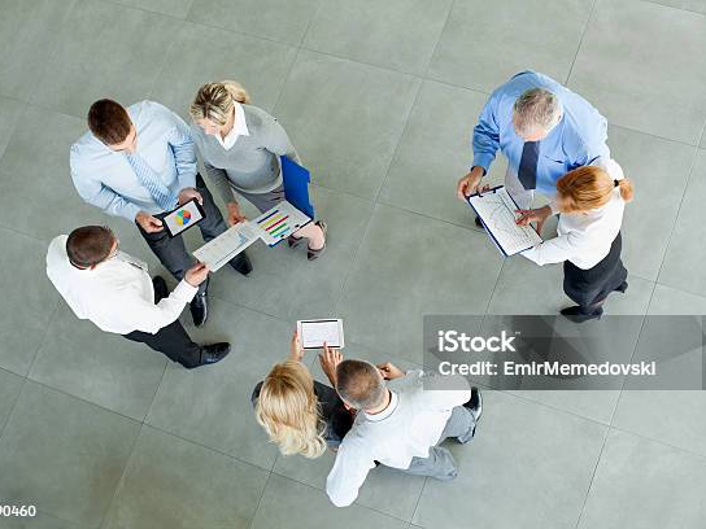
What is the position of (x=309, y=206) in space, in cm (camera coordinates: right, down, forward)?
(-23, -30, 389)

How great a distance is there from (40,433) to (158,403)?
74cm

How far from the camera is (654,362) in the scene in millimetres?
4077

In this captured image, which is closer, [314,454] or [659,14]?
[314,454]

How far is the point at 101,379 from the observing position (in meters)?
4.45

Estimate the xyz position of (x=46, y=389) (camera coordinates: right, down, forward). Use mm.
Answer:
(-1861, 759, 4469)

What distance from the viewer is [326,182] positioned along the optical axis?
15.3 feet

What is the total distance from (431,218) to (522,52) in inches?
49.7

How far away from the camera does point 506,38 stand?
4783 mm

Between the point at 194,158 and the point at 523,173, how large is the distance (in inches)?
64.8

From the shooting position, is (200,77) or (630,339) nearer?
(630,339)

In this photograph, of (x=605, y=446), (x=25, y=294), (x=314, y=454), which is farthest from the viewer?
(x=25, y=294)

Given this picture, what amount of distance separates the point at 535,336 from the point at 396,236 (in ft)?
3.30

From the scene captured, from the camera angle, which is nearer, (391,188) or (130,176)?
(130,176)

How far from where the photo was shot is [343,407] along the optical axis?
11.0ft

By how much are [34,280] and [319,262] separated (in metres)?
1.85

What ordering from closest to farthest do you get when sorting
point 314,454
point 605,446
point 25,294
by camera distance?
point 314,454 < point 605,446 < point 25,294

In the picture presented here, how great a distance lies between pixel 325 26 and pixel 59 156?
2004mm

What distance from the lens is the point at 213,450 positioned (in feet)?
13.9

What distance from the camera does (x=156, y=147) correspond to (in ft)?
11.6

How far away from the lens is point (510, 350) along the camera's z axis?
166 inches

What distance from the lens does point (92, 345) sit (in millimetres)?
4528

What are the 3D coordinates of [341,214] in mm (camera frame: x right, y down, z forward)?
(-68, -310, 4570)
